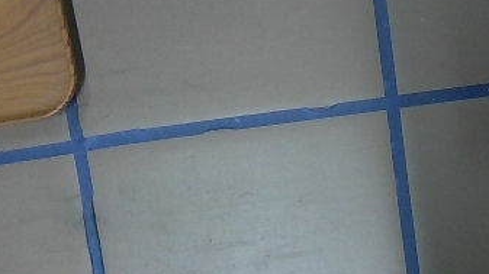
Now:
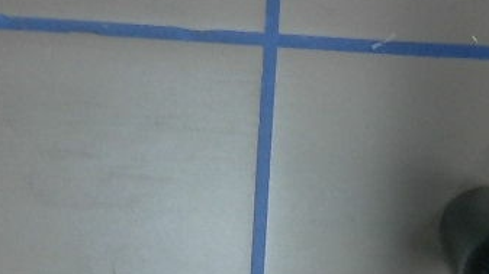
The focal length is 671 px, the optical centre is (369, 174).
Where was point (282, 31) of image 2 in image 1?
[401, 92]
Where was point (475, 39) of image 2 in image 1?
out of view
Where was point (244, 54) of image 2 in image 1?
[370, 121]
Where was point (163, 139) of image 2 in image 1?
[309, 215]
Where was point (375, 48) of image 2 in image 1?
out of view
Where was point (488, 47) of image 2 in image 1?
out of view
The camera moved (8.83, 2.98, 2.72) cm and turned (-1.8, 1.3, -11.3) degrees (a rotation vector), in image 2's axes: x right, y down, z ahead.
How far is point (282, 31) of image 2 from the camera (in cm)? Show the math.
Match in image 1: (401, 92)
Lens distortion: small
Corrected for the turn = (401, 92) rotated by (1.8, -1.3, 11.3) degrees = (404, 77)
Parallax in x = 404 − 282 = 122 px
Pixels from centre = 404 − 369 = 35 px
Depth = (focal length × move right − pixels from centre × move ahead) ÷ parallax = (671 × 8.83 − 35 × 2.72) ÷ 122 = (5924.93 − 95.2) ÷ 122 = 5829.73 ÷ 122 = 47.8 cm
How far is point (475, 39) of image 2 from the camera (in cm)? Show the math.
Match in image 1: out of view, so can't triangulate
Depth by eye ≈ 47.6 cm
